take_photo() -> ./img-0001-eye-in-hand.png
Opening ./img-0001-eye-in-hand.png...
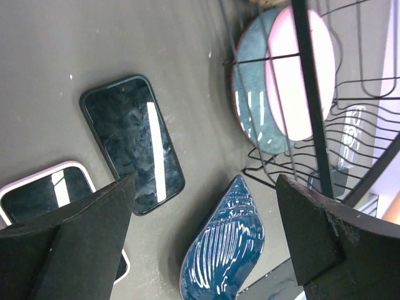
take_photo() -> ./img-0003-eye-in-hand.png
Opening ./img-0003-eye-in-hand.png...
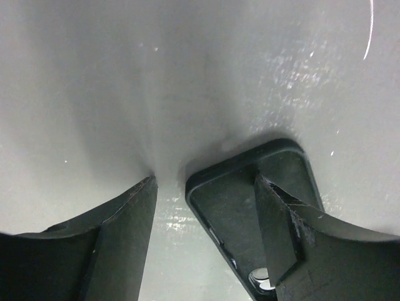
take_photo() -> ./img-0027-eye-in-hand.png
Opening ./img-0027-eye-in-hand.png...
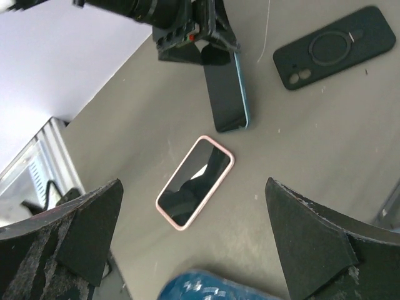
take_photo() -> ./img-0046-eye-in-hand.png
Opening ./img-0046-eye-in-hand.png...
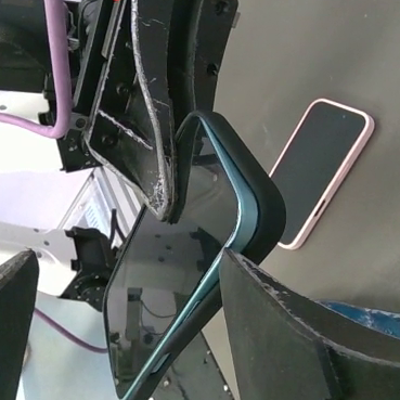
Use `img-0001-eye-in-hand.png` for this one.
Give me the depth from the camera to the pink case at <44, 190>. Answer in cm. 22.0
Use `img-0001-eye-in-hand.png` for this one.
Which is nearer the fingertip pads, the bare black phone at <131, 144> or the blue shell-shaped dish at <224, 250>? bare black phone
